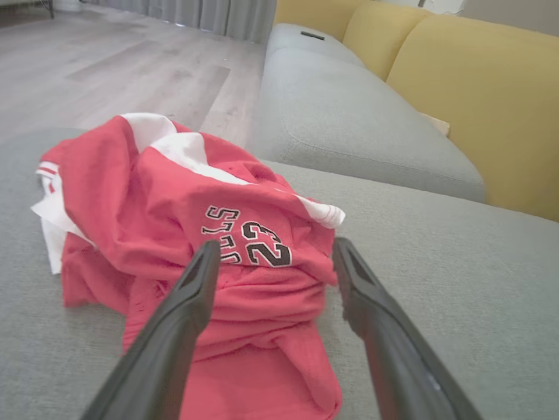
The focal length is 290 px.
1. Estimate, in the real 3D scene, the distance from point (334, 32) to point (533, 18).
[a] 166 cm
[b] 89 cm
a
2. Estimate the distance from the camera to point (478, 102).
[a] 45 cm
[b] 86 cm
[c] 165 cm
[d] 24 cm
b
3. Need depth of point (533, 18) from the camera.
[a] 108 cm
[b] 14 cm
[c] 54 cm
[d] 27 cm
a
4. Give me the depth of point (524, 22).
[a] 112 cm
[b] 172 cm
a
5. Estimate how far point (358, 156) lies from point (524, 22) in the physical scene.
[a] 113 cm
[b] 58 cm
a
6. Give the depth of point (20, 228) relative to the camera.
[a] 49 cm
[b] 72 cm
[c] 34 cm
[d] 23 cm
d
